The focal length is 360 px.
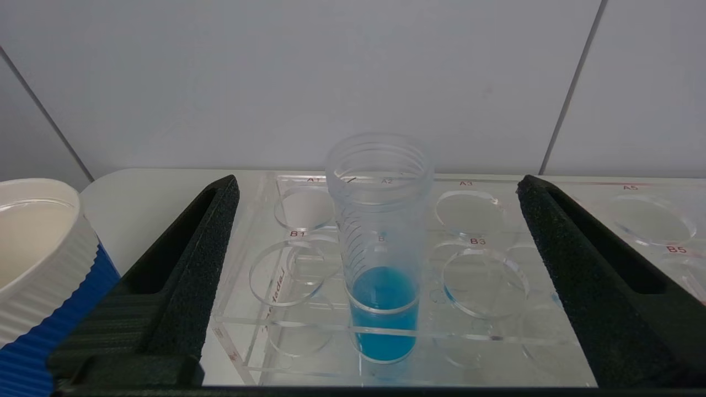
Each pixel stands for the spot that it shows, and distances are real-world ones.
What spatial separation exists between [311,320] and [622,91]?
10.15 inches

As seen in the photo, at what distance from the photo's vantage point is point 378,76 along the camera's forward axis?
0.250 m

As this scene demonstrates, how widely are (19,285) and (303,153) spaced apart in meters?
0.209

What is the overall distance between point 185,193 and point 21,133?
0.173 metres

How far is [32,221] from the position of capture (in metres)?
0.167

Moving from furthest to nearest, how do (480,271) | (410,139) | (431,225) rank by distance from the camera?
1. (410,139)
2. (431,225)
3. (480,271)

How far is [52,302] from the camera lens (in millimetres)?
133

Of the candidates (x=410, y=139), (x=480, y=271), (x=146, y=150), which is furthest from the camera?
(x=146, y=150)

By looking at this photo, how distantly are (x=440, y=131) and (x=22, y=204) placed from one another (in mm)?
257

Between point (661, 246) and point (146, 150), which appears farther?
point (146, 150)

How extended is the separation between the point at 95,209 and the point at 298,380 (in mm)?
232

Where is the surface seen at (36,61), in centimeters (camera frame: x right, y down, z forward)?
(-24.0, -10.3, 27.1)

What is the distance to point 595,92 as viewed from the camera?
244mm

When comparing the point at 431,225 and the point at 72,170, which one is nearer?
the point at 431,225

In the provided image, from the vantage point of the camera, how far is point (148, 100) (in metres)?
0.283

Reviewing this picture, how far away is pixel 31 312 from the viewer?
12.7cm

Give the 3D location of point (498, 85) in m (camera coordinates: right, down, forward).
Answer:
(0.104, -0.077, 0.247)

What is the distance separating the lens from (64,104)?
0.968 ft

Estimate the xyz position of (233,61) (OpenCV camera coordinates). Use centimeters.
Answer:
(-8.3, -9.6, 25.3)

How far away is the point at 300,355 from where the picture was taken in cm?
19.3

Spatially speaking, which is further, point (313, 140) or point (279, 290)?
point (313, 140)

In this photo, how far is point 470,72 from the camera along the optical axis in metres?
0.242

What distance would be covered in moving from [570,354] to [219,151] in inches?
11.38
